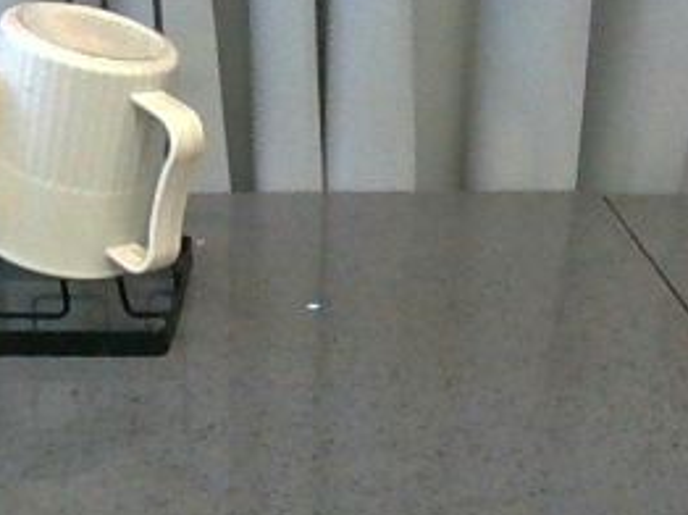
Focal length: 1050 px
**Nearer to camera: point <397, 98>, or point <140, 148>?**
point <140, 148>

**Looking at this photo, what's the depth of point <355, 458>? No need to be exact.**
416 mm

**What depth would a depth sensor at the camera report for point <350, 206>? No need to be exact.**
708 mm

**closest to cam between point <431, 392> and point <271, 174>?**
point <431, 392>

